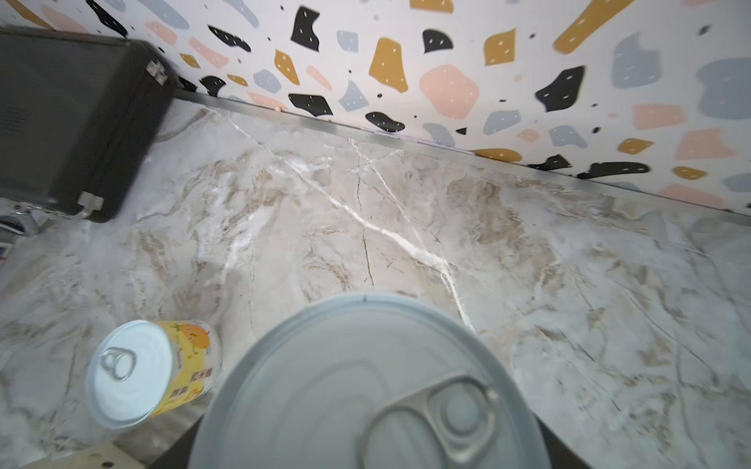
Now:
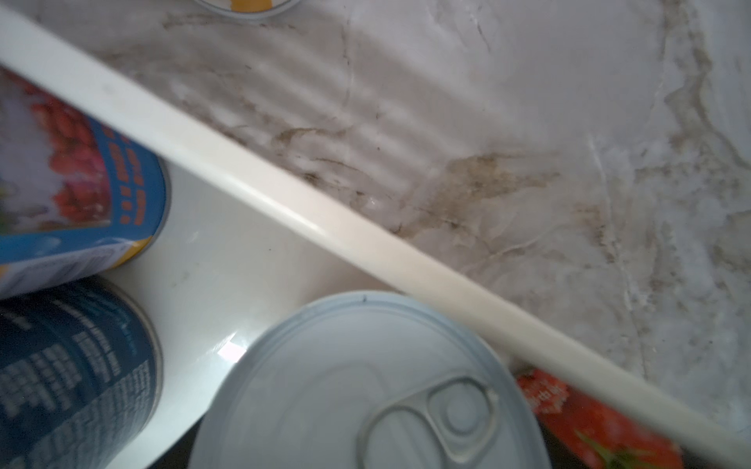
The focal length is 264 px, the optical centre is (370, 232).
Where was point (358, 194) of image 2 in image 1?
out of view
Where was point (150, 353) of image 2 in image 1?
out of view
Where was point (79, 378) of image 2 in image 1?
out of view
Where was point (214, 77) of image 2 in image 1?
[170, 433]
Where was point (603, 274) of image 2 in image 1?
out of view
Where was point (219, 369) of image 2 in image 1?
out of view
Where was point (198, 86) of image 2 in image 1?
[163, 438]
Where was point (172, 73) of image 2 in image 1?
[154, 434]
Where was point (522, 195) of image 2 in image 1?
out of view
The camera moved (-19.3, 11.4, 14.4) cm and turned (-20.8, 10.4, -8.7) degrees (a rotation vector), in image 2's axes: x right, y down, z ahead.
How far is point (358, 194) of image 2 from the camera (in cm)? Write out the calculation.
Same point in image 1: out of view, so can't triangulate
Estimated depth ≈ 12.1 cm
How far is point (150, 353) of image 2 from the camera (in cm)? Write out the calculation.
Same point in image 1: out of view, so can't triangulate
Estimated depth ≈ 11.1 cm
